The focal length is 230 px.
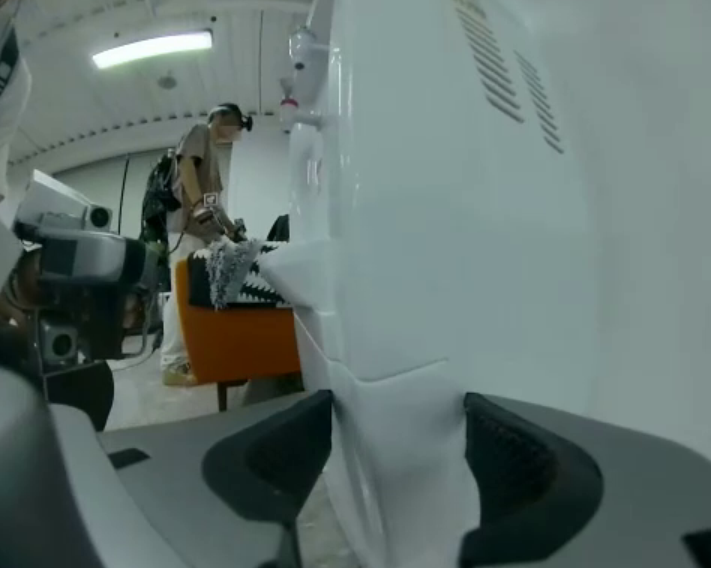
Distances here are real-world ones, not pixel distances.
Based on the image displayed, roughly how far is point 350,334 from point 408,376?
2.8 cm

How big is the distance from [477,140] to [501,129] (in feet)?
0.08

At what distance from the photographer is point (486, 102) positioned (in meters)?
0.09

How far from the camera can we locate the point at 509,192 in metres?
0.09

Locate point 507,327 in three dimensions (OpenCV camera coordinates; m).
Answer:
(0.073, 0.022, 0.093)

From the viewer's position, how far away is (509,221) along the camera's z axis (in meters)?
0.09

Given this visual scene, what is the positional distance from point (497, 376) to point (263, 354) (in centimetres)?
69.6

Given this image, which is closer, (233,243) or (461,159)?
(461,159)

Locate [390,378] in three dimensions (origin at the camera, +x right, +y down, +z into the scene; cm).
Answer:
(1.2, 3.6, 8.1)

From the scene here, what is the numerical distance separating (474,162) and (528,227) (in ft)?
0.15

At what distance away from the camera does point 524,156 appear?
0.10m

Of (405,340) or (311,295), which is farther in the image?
(311,295)

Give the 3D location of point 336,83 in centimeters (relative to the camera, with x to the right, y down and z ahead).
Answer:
(-1.2, -9.0, 8.4)

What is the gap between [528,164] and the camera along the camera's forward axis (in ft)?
0.32

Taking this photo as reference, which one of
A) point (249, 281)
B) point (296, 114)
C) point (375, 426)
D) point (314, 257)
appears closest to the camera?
point (375, 426)

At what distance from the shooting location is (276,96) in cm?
249.9

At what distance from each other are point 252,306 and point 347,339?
626 millimetres

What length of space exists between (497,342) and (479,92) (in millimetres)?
140

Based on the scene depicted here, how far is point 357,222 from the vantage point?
3.15 inches

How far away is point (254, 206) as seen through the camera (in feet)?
9.53

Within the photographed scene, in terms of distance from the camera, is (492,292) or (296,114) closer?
(492,292)

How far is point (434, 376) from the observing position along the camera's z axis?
0.09 meters

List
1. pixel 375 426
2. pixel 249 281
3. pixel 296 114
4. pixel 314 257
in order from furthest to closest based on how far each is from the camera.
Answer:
pixel 249 281 → pixel 296 114 → pixel 314 257 → pixel 375 426
